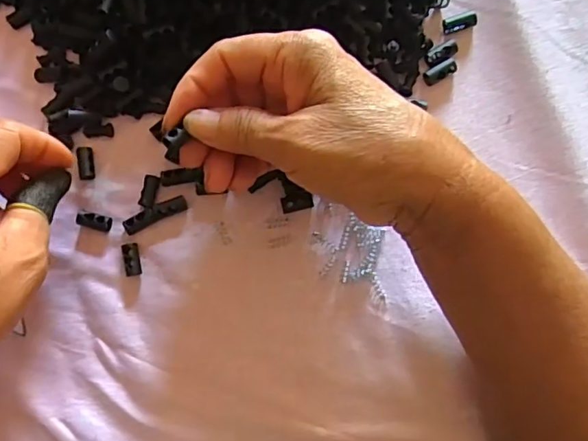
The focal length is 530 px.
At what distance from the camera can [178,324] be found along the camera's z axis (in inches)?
11.64

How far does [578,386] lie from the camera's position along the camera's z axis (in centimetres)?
23.0

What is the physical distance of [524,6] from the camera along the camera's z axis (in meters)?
0.311

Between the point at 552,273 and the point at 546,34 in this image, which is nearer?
the point at 552,273

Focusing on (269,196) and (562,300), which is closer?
(562,300)

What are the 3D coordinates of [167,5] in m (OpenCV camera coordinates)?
(-0.070, -0.118, 0.288)

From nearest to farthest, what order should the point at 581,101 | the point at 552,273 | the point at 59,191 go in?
the point at 552,273 < the point at 59,191 < the point at 581,101

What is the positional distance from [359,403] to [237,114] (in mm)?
166

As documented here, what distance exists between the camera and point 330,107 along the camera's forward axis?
0.724 ft

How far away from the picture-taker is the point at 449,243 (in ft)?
0.768

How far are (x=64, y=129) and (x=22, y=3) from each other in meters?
0.080

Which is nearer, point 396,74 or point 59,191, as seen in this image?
point 59,191

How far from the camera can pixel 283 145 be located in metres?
0.223

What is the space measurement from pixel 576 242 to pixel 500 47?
0.396 ft

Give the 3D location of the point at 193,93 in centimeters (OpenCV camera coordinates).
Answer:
(-4.7, -5.9, 24.5)

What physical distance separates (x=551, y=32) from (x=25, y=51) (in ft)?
1.029

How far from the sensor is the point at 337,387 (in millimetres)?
289

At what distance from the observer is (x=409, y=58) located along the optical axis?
1.012 ft

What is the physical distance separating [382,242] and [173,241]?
119 millimetres

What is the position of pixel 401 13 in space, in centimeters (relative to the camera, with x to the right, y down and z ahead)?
(6.1, -11.8, 30.0)

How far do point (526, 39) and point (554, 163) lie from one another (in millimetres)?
74

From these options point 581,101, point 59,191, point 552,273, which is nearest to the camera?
point 552,273

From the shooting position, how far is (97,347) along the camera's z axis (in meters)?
0.295
